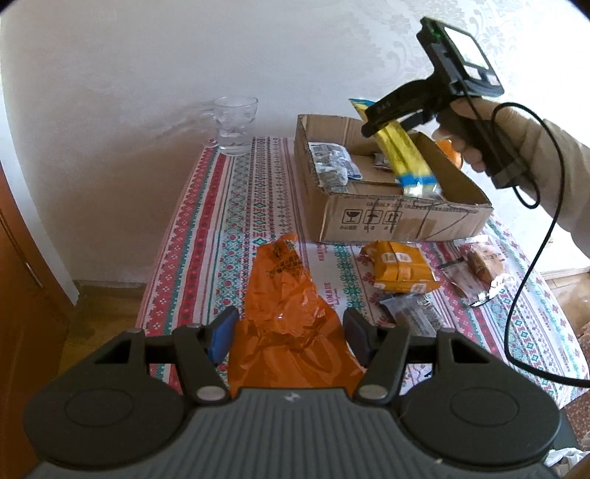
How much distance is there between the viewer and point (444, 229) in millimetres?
313

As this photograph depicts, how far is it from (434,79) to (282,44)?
12.53 inches

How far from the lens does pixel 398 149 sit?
309mm

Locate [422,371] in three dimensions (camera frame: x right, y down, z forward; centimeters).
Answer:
(11.5, 11.1, 20.7)

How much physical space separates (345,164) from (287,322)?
34.3 centimetres

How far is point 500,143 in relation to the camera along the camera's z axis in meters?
0.19

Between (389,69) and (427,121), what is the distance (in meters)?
0.20

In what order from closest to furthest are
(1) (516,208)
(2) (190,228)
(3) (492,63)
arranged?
(2) (190,228) → (3) (492,63) → (1) (516,208)

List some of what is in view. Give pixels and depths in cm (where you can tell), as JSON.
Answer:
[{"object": "clear packet", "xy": [479, 262]}, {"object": "dark packet", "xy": [413, 313], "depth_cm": 23.3}, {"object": "patterned tablecloth", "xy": [221, 221], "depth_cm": 33.0}, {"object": "box", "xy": [406, 217], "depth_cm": 29.3}, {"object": "crumpled orange snack bag", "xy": [284, 287], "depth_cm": 15.0}, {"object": "glass mug", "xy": [236, 125]}]

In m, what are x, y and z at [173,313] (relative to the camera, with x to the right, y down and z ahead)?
(-0.108, 0.061, 0.231)

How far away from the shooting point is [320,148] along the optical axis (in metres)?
0.45

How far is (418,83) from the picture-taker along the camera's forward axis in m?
0.22

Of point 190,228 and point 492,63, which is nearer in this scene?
point 190,228

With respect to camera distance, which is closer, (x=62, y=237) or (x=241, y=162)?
(x=241, y=162)

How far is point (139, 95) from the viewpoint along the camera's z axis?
416 millimetres

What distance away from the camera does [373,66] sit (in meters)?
0.43

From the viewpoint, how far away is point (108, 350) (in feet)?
0.23

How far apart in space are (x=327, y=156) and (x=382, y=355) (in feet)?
1.28
